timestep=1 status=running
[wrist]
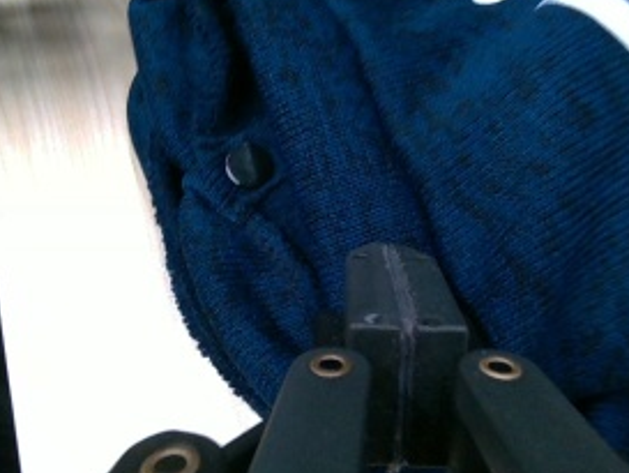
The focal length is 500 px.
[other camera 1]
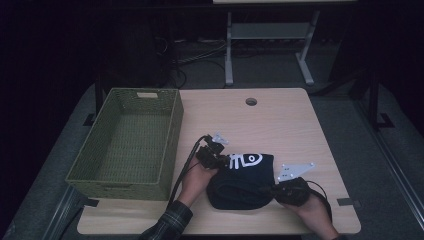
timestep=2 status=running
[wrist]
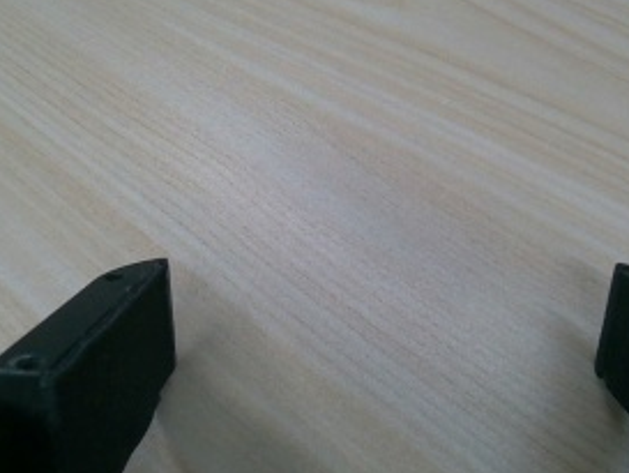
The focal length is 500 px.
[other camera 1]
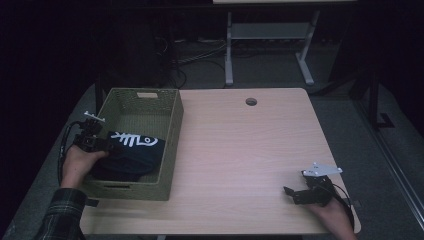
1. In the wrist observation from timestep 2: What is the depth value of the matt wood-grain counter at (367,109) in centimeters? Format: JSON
{"result_cm": 13.4}
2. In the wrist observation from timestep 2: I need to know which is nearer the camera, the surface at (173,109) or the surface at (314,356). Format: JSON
{"result": "surface at (314,356)"}
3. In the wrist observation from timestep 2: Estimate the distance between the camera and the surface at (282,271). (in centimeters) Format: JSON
{"result_cm": 11.2}
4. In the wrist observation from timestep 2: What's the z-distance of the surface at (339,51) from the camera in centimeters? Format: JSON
{"result_cm": 14.5}
